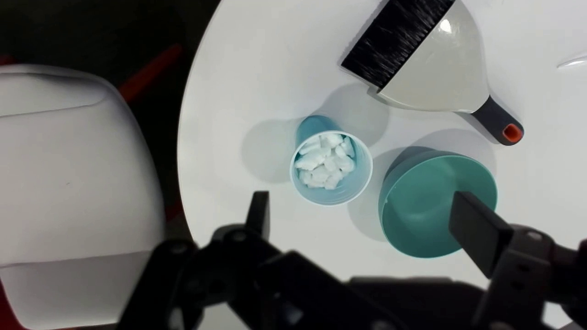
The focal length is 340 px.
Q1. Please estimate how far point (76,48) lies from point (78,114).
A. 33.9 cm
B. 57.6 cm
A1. B. 57.6 cm

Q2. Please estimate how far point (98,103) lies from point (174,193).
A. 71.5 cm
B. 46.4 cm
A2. A. 71.5 cm

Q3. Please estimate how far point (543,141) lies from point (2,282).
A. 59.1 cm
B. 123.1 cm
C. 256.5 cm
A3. B. 123.1 cm

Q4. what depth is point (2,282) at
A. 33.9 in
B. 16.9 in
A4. A. 33.9 in

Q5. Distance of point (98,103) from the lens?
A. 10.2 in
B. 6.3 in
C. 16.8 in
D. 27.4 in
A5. D. 27.4 in

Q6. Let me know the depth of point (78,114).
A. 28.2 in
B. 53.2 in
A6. A. 28.2 in

